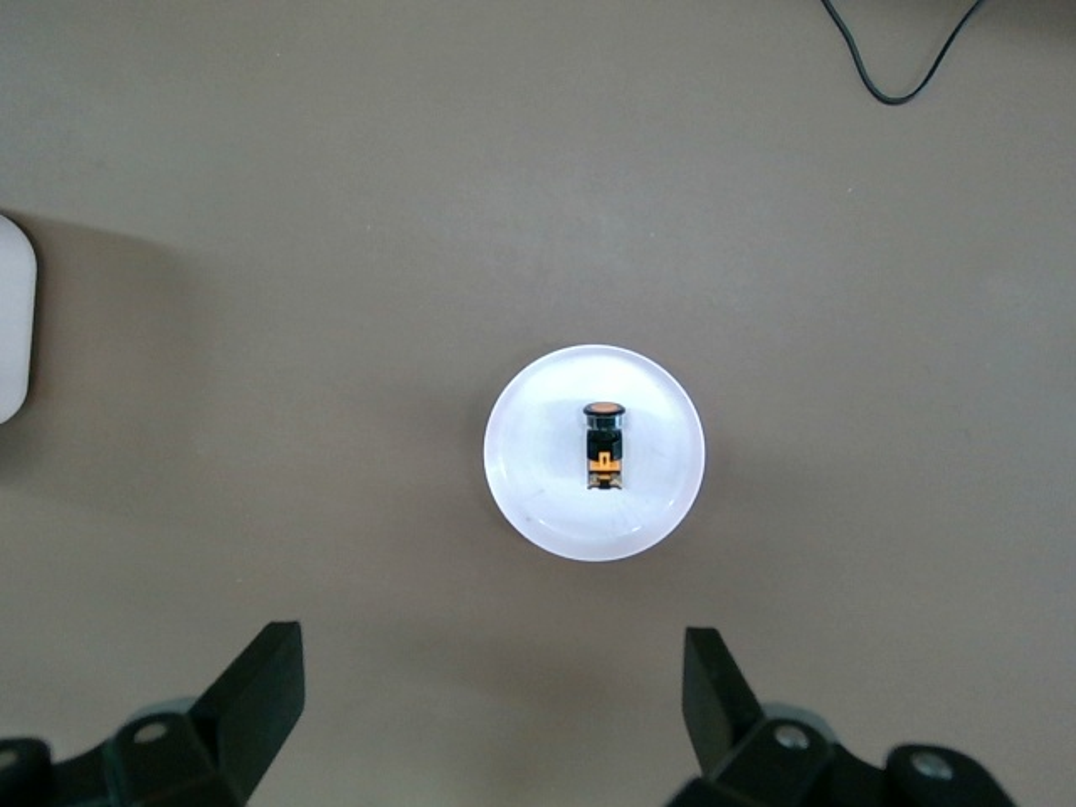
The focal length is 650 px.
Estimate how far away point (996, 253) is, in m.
0.517
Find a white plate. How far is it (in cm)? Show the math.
Position in the image: (535, 429)
Edges: (485, 453), (703, 453)
Size in the image = 703 − 485 = 218 px
Actual size ≈ 18.4 cm
Depth = focal length × actual size ÷ size in the image = 650 × 18.4 ÷ 218 = 54.9 cm
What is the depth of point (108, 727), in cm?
64.3
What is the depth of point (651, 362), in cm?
53.4
